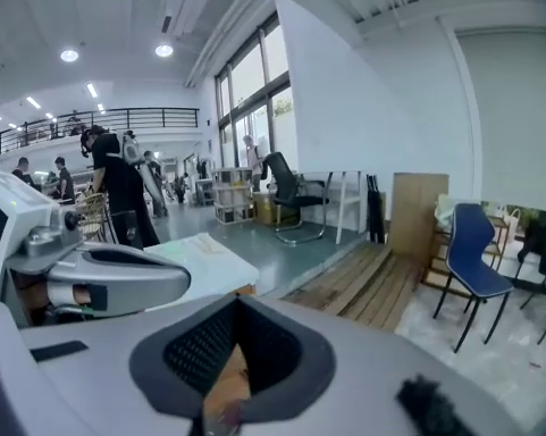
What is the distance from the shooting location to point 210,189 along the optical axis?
14.835 ft

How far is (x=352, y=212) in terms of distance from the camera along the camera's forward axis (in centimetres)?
206.4

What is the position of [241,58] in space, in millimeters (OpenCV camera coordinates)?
(-685, -4322, 3509)

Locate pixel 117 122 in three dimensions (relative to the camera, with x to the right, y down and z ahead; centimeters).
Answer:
(-482.8, -308.4, 357.6)

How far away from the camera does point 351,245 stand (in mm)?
1764

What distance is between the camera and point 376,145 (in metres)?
1.83

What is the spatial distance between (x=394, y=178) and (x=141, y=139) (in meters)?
6.30

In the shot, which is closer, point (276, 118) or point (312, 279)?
point (312, 279)

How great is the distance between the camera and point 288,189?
5.925ft

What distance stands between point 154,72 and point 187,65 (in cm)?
118.3

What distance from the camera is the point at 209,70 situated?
411.9 centimetres

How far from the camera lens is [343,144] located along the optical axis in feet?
6.98

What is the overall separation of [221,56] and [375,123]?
4688 millimetres

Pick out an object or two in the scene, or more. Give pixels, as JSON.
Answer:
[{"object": "railed mezzanine", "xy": [69, 127]}]

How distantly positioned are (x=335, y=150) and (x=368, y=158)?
18.36 inches

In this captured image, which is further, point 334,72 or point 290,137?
point 290,137

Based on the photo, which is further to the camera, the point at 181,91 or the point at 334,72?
the point at 181,91

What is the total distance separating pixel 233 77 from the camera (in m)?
3.96
